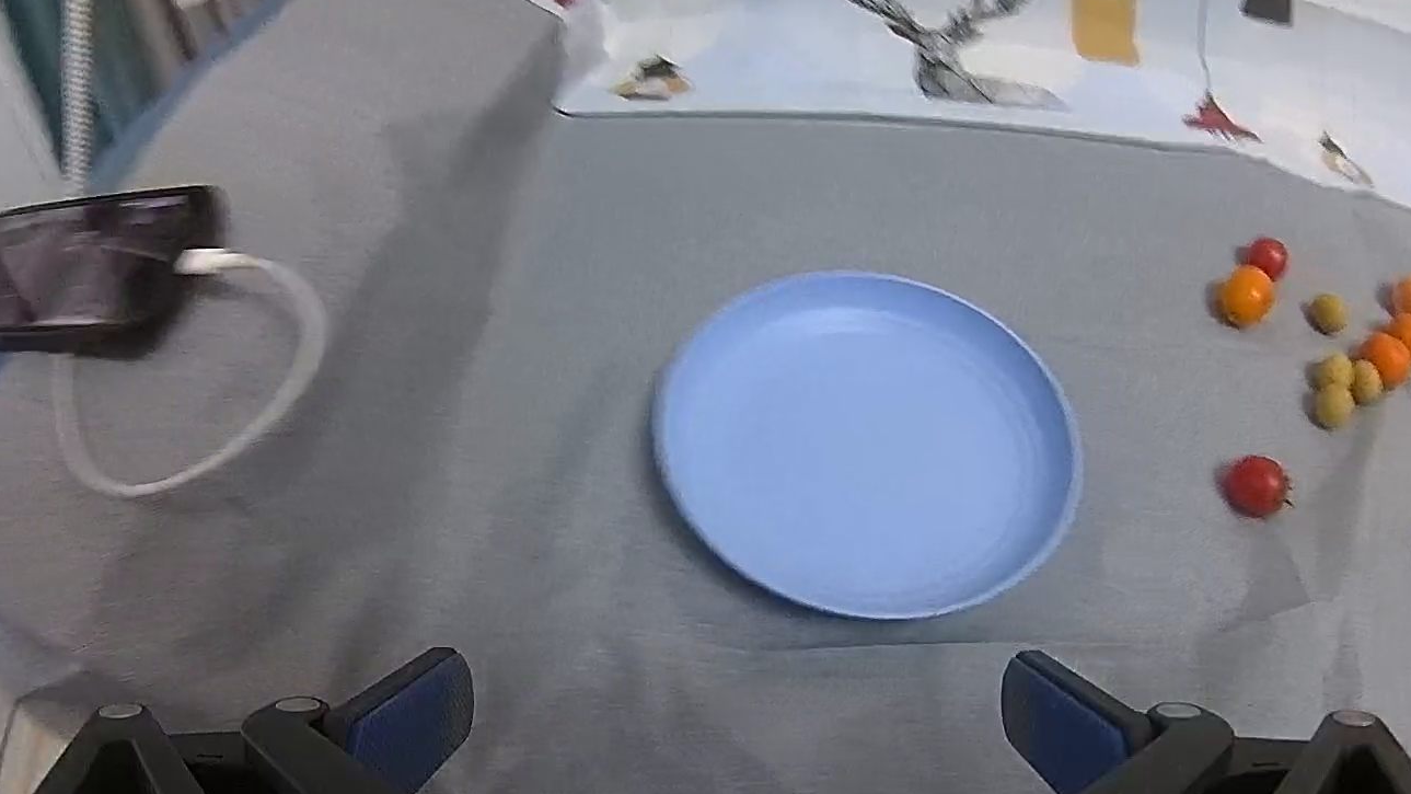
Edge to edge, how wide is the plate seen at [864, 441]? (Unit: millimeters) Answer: 200 millimeters
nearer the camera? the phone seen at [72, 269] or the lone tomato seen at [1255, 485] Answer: The phone
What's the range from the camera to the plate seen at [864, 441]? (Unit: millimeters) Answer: 383 millimeters
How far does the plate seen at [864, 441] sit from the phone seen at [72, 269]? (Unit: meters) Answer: 0.354 meters
